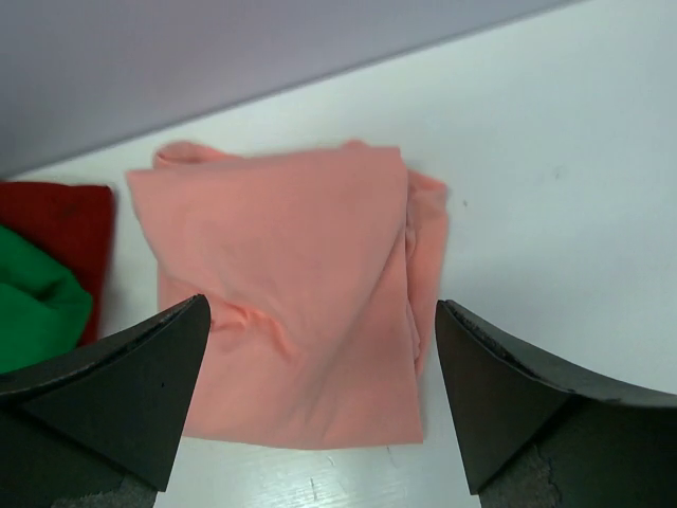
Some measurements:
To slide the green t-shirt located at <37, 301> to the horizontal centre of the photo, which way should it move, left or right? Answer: right
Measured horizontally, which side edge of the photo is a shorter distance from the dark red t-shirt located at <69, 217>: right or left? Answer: left
